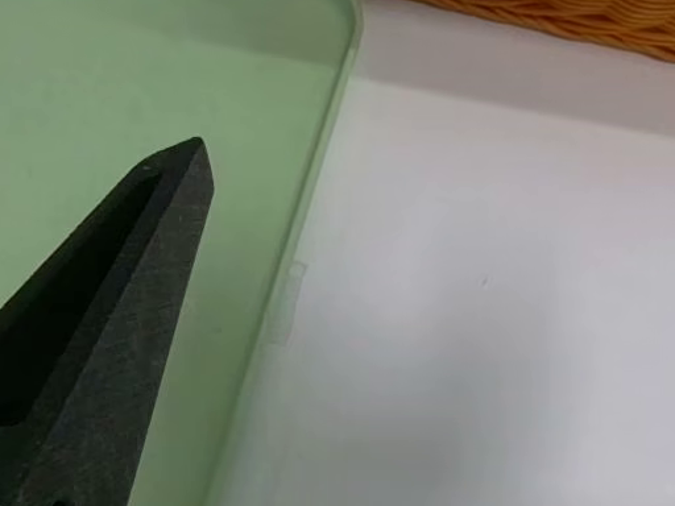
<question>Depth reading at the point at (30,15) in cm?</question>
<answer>about 36.1 centimetres</answer>
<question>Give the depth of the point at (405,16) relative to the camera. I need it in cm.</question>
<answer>about 35.9 centimetres</answer>
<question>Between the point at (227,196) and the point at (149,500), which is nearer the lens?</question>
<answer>the point at (149,500)</answer>
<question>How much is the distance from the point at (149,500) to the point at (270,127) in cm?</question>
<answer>about 14.0 centimetres</answer>
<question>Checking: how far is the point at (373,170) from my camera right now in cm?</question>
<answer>about 32.5 centimetres</answer>
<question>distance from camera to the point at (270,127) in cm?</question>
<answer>about 33.3 centimetres</answer>
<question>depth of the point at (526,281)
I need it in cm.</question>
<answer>about 30.1 centimetres</answer>
